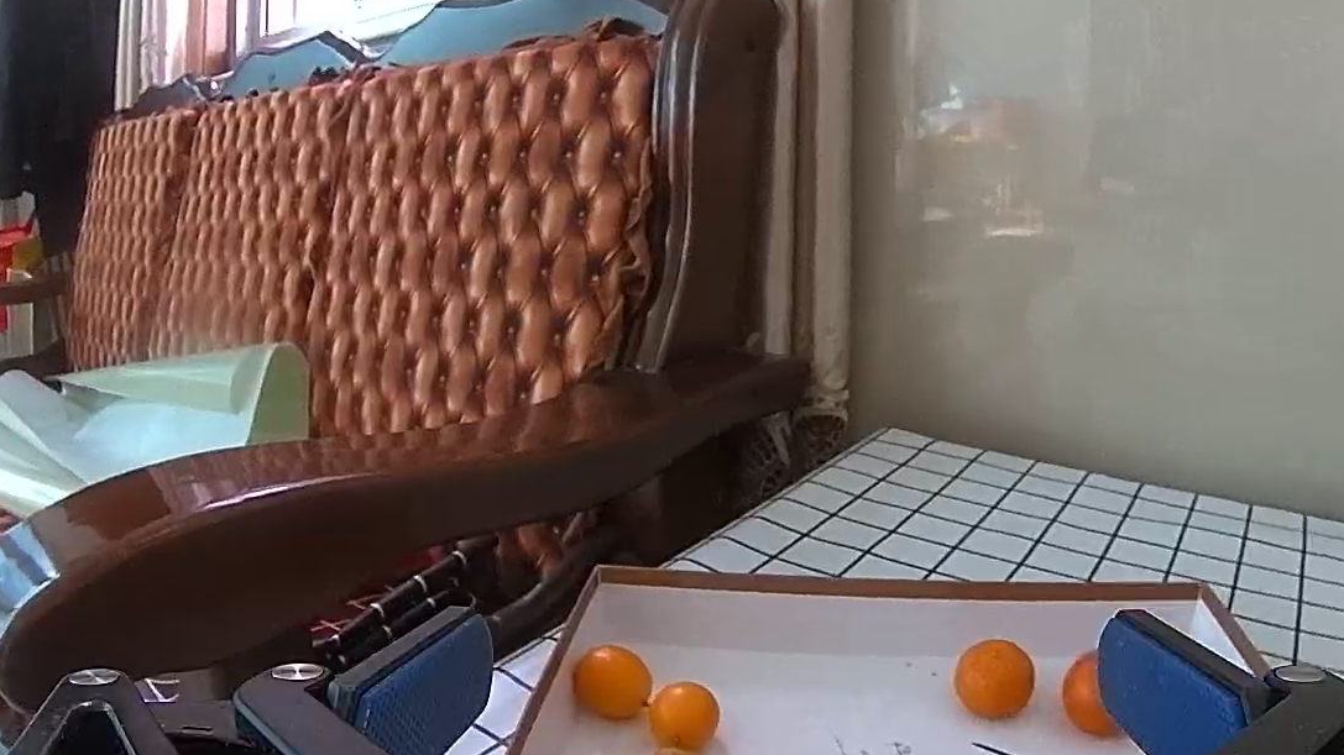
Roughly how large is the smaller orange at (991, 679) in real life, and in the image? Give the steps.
True size ≈ 3.9 cm
Edge pixels: (953, 679), (1034, 679)
Size in the image = 1034 - 953 = 81 px
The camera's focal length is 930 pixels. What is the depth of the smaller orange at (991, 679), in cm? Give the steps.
Distance = focal length · true size / size in the image = 930 · 3.9 / 81 = 44.8 cm
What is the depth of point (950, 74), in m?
0.780
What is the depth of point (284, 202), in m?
1.018
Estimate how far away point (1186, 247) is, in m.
0.709
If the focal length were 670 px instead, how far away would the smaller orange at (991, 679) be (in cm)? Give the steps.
Distance = focal length · true size / size in the image = 670 · 3.9 / 81 = 32.3 cm
